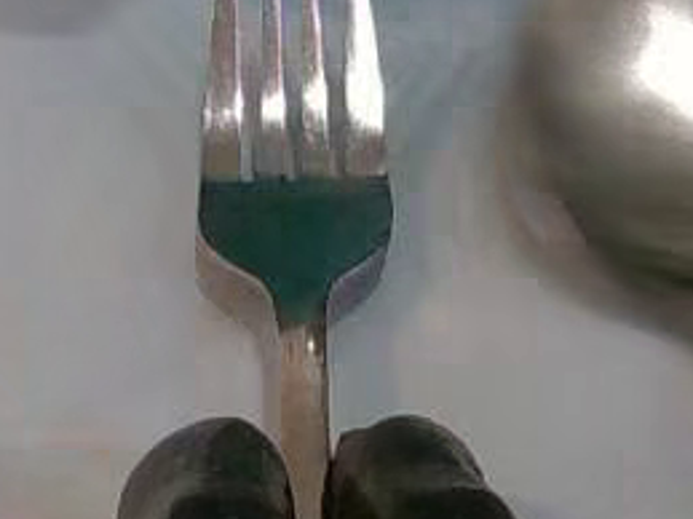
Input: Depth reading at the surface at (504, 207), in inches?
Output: 5.5 inches.
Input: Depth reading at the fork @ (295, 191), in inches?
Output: 5.6 inches.
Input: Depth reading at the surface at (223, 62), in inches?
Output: 6.3 inches.
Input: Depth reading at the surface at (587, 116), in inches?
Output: 5.1 inches.
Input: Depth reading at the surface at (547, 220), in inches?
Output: 5.4 inches.
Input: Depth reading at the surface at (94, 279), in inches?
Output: 5.1 inches.
